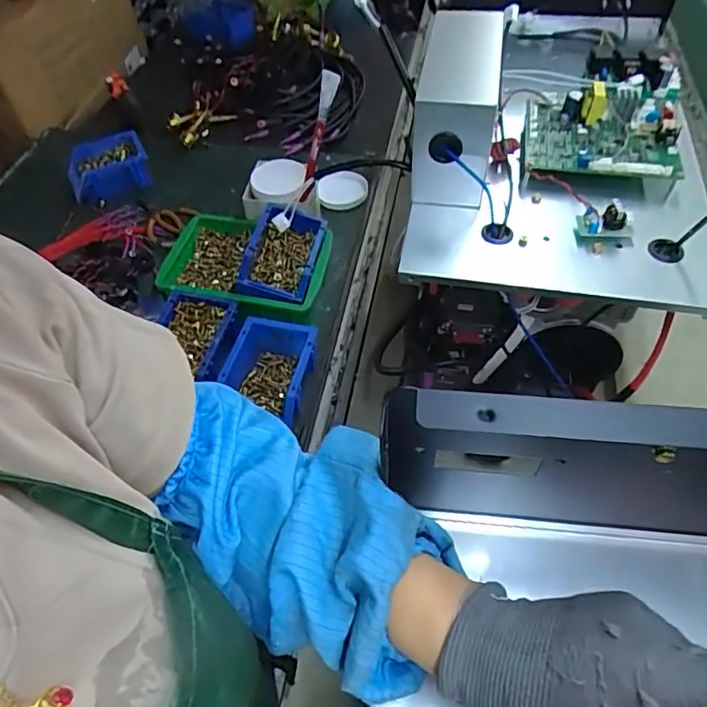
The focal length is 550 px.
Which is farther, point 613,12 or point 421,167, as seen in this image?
point 613,12

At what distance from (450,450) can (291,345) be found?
532mm

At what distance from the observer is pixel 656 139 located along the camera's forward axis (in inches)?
22.72

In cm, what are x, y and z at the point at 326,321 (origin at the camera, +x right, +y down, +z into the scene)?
(-4.4, -5.2, 88.6)

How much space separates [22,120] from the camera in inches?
46.33

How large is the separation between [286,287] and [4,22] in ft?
2.975

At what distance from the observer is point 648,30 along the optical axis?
31.85 inches

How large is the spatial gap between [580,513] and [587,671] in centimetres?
12.2

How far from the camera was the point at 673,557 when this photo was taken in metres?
0.350

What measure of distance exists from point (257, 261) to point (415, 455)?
61.1 centimetres

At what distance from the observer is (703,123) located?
4.412 ft

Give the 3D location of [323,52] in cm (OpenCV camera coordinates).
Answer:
(-7.4, -75.5, 136.7)

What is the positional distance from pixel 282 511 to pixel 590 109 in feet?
1.810

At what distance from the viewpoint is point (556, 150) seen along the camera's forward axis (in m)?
0.582

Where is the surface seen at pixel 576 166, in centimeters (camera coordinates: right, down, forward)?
(23.1, -19.4, 56.5)

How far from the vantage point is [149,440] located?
0.268 metres

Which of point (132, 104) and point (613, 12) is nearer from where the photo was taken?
point (613, 12)

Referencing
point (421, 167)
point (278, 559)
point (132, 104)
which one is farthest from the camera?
point (132, 104)

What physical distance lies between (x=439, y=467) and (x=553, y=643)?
9.9cm

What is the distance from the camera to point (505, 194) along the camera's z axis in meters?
0.616

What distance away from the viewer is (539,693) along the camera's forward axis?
0.736ft

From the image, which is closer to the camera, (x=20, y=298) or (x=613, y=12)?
(x=20, y=298)

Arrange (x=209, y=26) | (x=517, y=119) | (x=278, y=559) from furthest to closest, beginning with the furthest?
(x=209, y=26) > (x=517, y=119) > (x=278, y=559)
